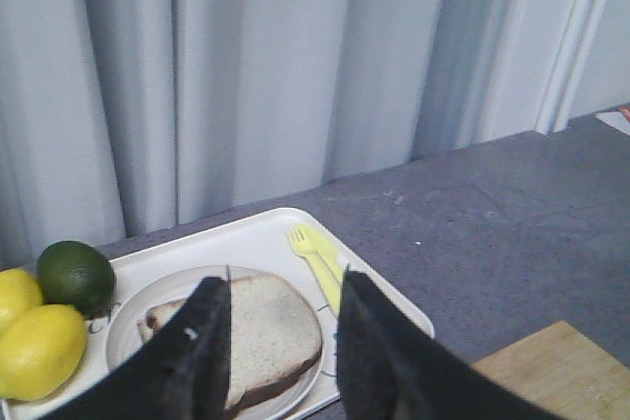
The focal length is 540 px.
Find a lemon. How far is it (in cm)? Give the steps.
Position in the image: (37, 356)
Opposite edges: (10, 326), (65, 381)
Span in pixels = √((65 - 10)² + (381 - 326)²) = 78 px
True span ≈ 6.2 cm
Distance = focal length · true span / span in pixels = 540 · 6.2 / 78 = 42.9 cm
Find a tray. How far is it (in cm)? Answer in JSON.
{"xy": [253, 240], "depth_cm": 65.4}
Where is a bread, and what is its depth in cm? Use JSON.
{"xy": [276, 333], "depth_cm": 47.5}
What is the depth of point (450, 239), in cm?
68.3
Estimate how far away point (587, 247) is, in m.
0.680
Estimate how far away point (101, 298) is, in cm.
51.5
